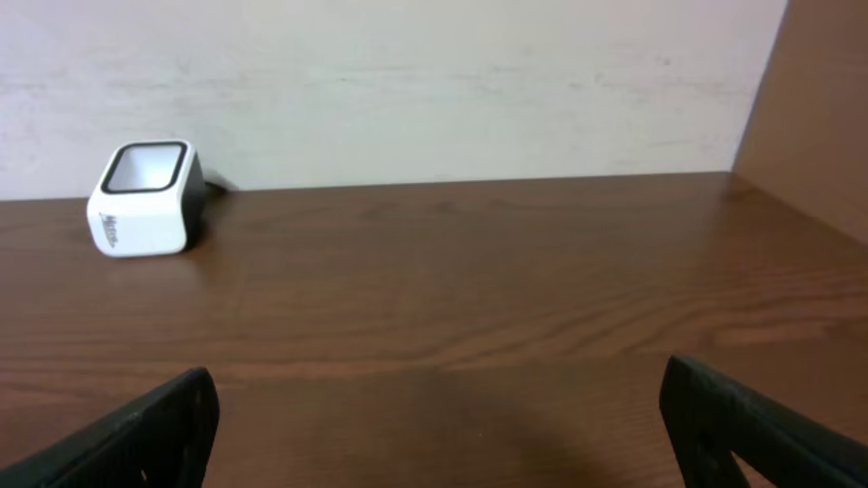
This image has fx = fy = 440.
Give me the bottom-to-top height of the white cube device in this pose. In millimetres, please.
84mm
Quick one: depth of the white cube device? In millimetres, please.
428mm
